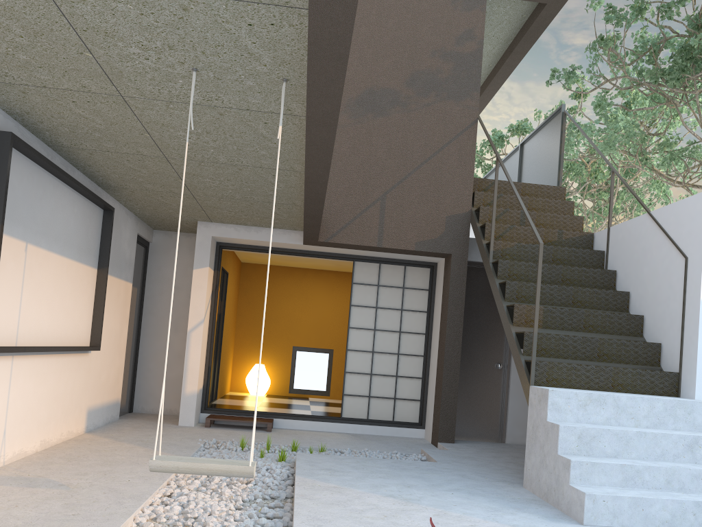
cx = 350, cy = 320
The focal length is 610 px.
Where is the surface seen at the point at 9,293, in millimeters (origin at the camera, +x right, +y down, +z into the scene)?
(-2153, -173, 3814)

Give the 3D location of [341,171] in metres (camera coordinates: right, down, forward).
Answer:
(-0.10, -1.56, 6.33)

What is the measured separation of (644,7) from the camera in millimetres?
6715

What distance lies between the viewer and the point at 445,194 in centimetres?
642

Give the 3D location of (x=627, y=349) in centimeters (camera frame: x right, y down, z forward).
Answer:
(216, 23, 473)

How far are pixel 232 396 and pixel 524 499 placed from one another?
5521 millimetres

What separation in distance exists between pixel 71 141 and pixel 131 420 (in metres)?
3.33

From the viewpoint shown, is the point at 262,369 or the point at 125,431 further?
the point at 262,369

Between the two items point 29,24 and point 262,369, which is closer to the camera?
point 29,24

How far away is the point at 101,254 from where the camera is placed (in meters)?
5.38

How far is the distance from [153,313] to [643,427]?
5.40 meters

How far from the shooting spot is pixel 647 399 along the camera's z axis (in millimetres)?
4115

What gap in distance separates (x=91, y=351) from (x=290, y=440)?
2041 millimetres

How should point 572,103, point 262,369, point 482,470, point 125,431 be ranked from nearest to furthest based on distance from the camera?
point 482,470, point 125,431, point 262,369, point 572,103

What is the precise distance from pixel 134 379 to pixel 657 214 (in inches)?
225

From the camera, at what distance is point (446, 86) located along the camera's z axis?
647 centimetres

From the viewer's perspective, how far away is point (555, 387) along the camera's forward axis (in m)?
4.42

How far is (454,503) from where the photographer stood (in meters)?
3.71

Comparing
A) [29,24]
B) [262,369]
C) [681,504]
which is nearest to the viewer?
[29,24]

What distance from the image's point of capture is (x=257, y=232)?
21.5 feet

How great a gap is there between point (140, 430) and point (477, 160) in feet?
32.8

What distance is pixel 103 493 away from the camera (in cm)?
351
